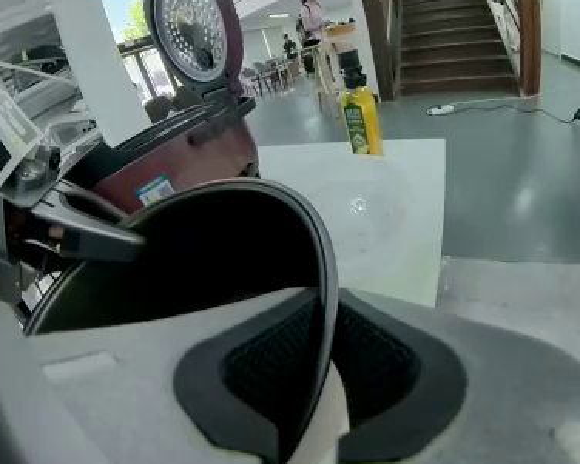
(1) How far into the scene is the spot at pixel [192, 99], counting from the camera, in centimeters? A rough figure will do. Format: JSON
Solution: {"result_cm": 292}
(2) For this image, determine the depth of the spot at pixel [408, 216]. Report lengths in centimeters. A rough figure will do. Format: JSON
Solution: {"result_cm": 29}
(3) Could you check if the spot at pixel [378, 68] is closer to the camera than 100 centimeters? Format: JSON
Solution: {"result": false}
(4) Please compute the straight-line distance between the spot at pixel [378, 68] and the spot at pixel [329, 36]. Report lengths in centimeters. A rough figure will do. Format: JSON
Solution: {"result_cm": 64}
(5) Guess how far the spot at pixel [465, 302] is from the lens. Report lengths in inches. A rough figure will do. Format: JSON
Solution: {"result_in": 28}
